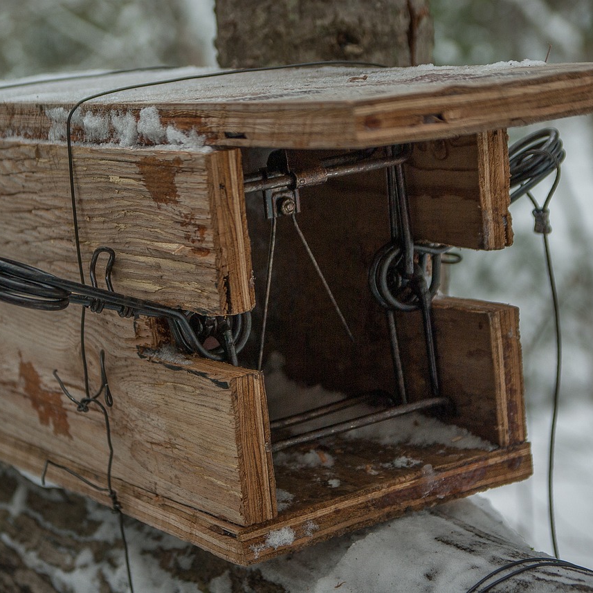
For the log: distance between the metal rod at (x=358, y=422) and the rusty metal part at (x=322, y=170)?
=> The distance separating the metal rod at (x=358, y=422) and the rusty metal part at (x=322, y=170) is roughly 14.2 cm.
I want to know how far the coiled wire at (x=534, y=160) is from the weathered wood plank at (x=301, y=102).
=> The estimated distance from the weathered wood plank at (x=301, y=102) to the coiled wire at (x=534, y=160) is 23.2 cm.
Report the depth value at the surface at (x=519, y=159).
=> The camera sees the surface at (x=519, y=159) at a depth of 73.2 cm.
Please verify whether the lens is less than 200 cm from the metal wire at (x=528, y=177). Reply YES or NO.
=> YES.
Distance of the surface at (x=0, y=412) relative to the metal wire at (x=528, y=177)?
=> A straight line from the metal wire at (x=528, y=177) to the surface at (x=0, y=412) would be 34.4 cm long.
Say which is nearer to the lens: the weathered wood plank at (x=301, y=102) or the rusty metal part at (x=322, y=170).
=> Of the weathered wood plank at (x=301, y=102) and the rusty metal part at (x=322, y=170), the one in front from the camera's view is the weathered wood plank.
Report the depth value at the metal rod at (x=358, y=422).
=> From the viewpoint of this photo, the metal rod at (x=358, y=422) is 69.6 cm away.
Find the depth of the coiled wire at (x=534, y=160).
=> In this image, the depth of the coiled wire at (x=534, y=160) is roughly 72.5 cm.
